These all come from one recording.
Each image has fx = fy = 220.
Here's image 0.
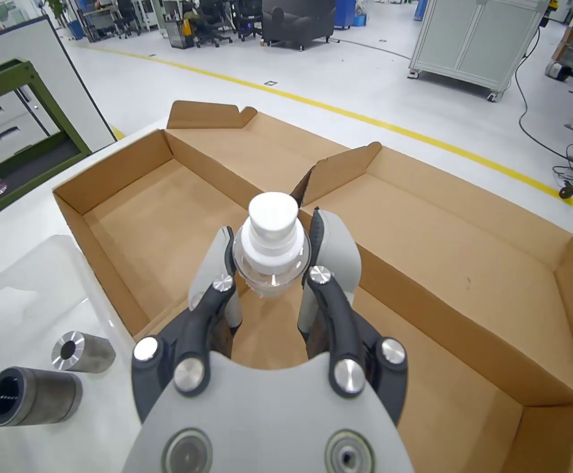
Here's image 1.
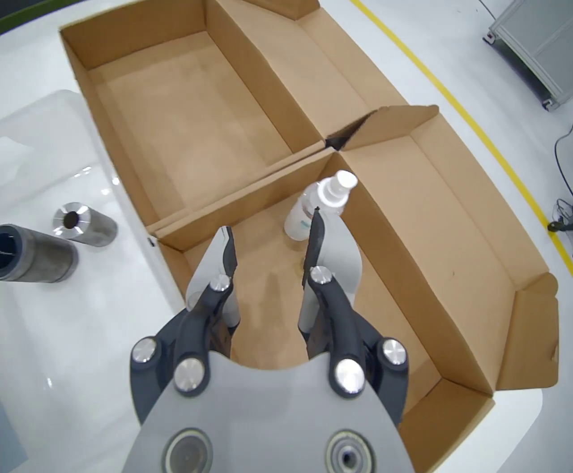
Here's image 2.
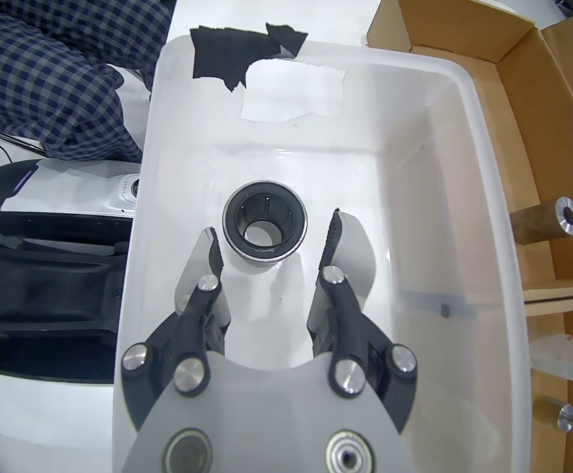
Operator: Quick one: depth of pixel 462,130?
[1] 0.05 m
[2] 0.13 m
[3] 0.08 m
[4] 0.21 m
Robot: 2
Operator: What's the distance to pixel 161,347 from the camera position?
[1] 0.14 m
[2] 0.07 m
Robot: 2
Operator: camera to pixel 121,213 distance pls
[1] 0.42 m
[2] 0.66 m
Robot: 1
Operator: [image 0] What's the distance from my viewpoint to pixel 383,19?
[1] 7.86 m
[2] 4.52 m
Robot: 2
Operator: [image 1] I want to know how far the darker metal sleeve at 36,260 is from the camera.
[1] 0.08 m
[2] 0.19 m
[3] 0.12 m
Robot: 2
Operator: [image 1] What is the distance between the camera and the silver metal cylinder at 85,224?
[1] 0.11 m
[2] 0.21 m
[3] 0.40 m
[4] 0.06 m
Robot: 2
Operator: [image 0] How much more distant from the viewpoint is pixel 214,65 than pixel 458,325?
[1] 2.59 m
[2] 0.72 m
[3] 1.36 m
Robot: 1
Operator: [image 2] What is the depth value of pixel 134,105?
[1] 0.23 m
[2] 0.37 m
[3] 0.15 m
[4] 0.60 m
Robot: 4
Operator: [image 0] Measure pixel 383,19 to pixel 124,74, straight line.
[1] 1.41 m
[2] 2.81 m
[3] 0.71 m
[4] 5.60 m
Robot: 4
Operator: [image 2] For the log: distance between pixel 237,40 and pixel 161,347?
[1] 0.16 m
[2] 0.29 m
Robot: 1
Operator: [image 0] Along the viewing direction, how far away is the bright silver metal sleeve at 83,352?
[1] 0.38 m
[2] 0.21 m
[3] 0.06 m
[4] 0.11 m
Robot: 2
